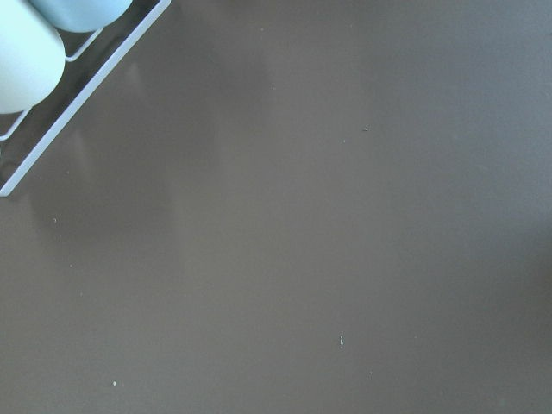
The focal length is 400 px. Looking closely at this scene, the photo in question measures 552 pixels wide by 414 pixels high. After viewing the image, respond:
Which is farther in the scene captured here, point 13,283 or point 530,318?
point 530,318

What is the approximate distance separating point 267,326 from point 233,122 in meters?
0.186

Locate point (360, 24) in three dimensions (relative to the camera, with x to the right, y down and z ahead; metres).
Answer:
(0.075, -0.165, 0.359)

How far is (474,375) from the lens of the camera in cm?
37.5

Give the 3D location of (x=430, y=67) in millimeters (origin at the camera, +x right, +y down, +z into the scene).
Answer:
(140, -129, 364)

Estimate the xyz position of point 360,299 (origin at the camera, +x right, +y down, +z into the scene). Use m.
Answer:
(0.077, 0.083, 0.367)

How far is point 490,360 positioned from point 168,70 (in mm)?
396

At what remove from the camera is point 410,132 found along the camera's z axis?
0.365 m

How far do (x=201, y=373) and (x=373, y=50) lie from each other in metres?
0.329

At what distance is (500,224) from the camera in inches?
14.67

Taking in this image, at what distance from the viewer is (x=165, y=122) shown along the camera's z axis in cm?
35.2

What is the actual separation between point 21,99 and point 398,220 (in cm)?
30.6

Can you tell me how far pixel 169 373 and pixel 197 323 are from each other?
0.169ft

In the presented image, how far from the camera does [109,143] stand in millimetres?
349

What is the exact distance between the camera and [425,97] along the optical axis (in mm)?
365

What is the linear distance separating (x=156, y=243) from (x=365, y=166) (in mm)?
199

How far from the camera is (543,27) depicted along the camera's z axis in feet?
1.211

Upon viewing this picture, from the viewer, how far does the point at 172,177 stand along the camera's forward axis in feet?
1.160

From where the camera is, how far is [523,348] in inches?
14.86

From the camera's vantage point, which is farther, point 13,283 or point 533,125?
point 533,125
